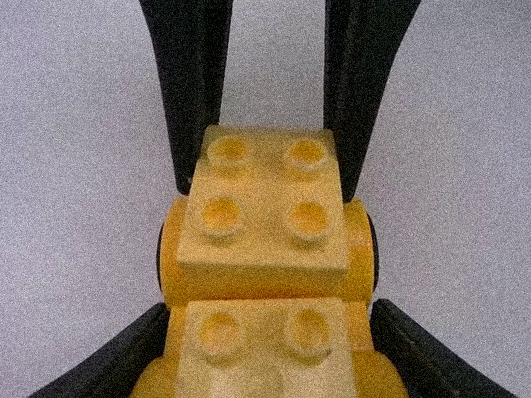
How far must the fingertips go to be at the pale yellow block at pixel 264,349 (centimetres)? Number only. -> 3.8
